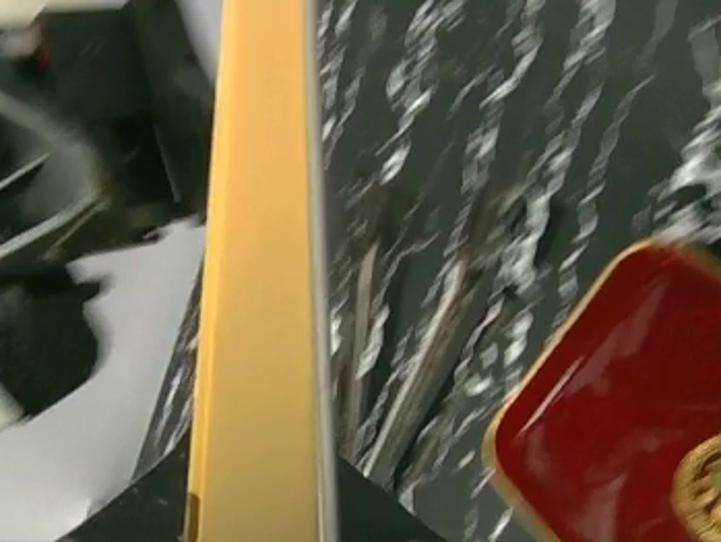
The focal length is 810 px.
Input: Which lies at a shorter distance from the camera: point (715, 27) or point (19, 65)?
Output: point (19, 65)
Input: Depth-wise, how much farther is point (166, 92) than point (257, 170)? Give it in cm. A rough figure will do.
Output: 22 cm
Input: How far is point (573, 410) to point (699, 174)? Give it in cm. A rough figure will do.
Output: 15 cm
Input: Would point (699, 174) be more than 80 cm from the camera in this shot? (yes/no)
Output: no
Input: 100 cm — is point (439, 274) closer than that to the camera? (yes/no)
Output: yes
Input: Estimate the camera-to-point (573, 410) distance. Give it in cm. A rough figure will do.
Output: 48 cm
